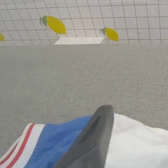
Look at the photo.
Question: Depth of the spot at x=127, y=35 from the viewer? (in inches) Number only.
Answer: 37

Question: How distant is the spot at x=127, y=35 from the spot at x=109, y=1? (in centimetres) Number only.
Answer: 14

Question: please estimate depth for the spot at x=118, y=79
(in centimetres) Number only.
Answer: 36

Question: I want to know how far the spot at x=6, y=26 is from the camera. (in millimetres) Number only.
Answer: 1152

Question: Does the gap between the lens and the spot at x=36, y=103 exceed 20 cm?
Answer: yes

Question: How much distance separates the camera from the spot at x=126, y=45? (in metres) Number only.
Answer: 0.45

